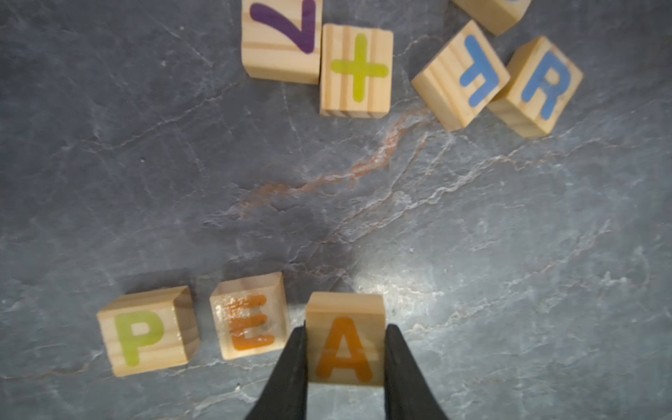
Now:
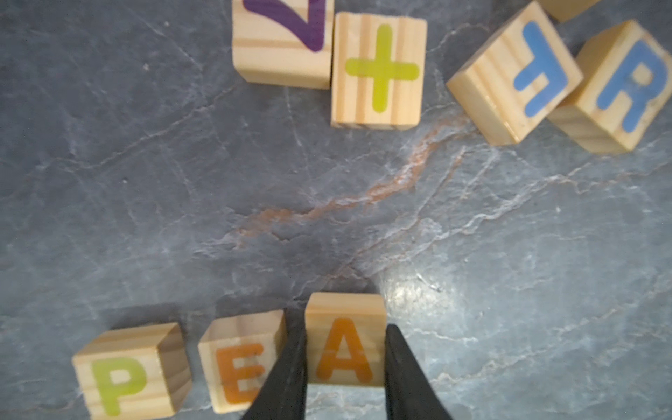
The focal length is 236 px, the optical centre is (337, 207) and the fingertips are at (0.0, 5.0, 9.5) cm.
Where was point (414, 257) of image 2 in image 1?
[390, 224]
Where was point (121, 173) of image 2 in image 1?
[139, 153]
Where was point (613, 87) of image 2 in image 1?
[532, 85]
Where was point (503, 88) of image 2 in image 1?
[452, 84]
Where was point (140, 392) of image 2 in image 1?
[157, 342]
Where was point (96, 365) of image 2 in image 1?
[119, 319]
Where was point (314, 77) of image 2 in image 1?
[307, 74]
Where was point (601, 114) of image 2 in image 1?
[525, 105]
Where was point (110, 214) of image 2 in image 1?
[128, 189]
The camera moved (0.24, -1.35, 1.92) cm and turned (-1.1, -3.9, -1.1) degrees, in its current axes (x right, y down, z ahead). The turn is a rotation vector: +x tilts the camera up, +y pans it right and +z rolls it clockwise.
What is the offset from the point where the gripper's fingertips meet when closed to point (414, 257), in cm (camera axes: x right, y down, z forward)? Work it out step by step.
Match in image 1: (390, 224)
Lens distortion: small
With the camera's turn undone = (390, 224) rotated by (1.1, 3.9, 1.1) degrees = (407, 221)
Parallax in y = 221 - 257 = -36 px
Pixels from centre = 221 - 207 = 14 px
Depth = (focal length · move down - pixels from centre · move ahead) / parallax = (236 · (-1.35) - 14 · 1.92) / (-36) = (-318.6 - 26.88) / (-36) = -345.48 / (-36) = 9.6 cm
Right of the camera ≈ 3.2 cm
Down from the camera ≈ 1.9 cm
From the fingertips = (right, down, depth) - fingertips = (3.2, 1.9, 9.6) - (0.0, 5.0, 9.5) = (3.2, -3.1, 0.1) cm
Between the fingers? no
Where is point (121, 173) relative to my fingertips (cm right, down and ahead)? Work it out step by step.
Match in image 1: (139, 153)
Lens distortion: small
With the camera's turn undone = (139, 153) rotated by (1.1, 3.9, 1.1) degrees = (165, 148)
Parallax in x = 165 - 121 = 44 px
Pixels from centre = 165 - 337 = -172 px
Depth = (focal length · move right - pixels from centre · move ahead) / parallax = (236 · 0.24 - (-172) · 1.92) / 44 = (56.64 - (-330.24)) / 44 = 386.88 / 44 = 8.8 cm
Right of the camera = (x - centre x) · depth / focal length = (121 - 337) · 8.8 / 236 = -8.1 cm
Down from the camera = (y - centre y) · depth / focal length = (173 - 207) · 8.8 / 236 = -1.3 cm
From the fingertips = (right, down, depth) - fingertips = (-8.1, -1.3, 8.8) - (0.0, 5.0, 9.5) = (-8.1, -6.3, -0.7) cm
Between the fingers? no
